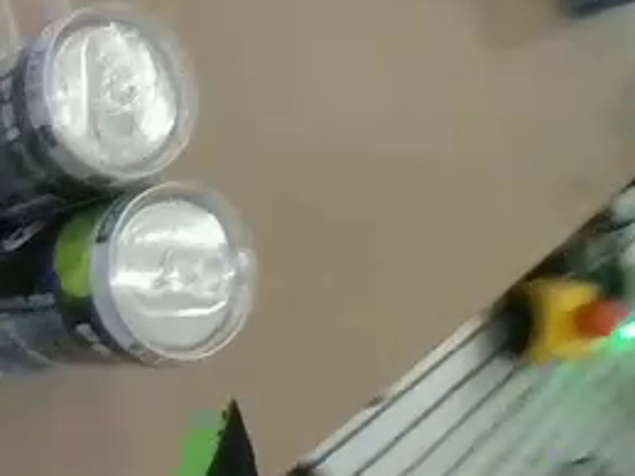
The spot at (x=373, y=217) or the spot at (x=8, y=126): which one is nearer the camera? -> the spot at (x=8, y=126)
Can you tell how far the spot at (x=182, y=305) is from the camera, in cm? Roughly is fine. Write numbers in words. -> twenty-seven centimetres
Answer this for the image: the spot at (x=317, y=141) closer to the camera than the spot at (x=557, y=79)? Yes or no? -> yes
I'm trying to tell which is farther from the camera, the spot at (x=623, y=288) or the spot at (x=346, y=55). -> the spot at (x=623, y=288)
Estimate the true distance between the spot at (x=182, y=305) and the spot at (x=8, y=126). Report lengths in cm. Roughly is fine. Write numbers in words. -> eight centimetres
